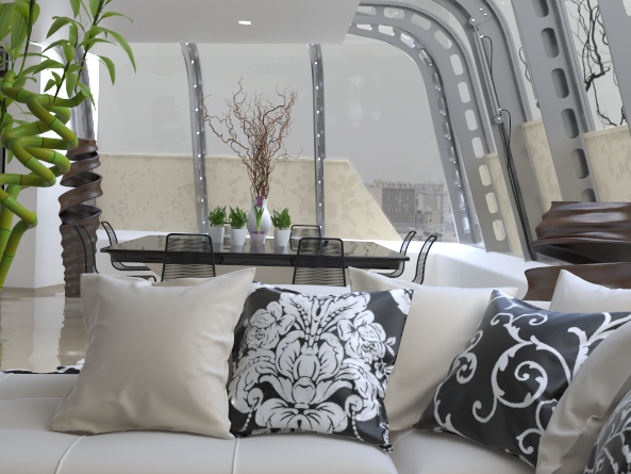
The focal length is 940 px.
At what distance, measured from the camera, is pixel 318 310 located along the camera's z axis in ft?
9.72

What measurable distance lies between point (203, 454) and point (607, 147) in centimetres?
440

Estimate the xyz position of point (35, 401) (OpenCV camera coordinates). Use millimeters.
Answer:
(-925, 542, 3190)

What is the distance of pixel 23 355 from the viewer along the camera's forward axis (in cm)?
700

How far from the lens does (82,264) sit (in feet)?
35.9

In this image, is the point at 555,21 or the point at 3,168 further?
the point at 3,168

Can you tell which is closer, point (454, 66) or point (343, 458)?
point (343, 458)

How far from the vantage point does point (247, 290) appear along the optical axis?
305 cm

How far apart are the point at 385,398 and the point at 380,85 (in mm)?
8776

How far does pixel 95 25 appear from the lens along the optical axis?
1.41 meters

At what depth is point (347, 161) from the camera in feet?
38.4

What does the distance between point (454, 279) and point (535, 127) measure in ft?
9.17

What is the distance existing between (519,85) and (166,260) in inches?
132

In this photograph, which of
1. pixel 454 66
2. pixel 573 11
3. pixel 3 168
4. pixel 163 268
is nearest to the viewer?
pixel 573 11

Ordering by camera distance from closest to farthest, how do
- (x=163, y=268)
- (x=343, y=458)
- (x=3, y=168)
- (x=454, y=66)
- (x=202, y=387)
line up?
(x=343, y=458) < (x=202, y=387) < (x=163, y=268) < (x=454, y=66) < (x=3, y=168)

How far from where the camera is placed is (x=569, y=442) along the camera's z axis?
2.30 m

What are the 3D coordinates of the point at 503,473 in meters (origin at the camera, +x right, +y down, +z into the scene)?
(0.51, 0.64, 2.57)

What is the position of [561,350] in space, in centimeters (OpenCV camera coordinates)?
(70, 32, 267)

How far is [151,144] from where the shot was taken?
12270 mm

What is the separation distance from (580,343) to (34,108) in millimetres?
1817

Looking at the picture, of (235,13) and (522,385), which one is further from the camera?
(235,13)

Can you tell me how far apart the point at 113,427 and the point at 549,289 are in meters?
2.26

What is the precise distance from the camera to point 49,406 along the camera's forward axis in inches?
123
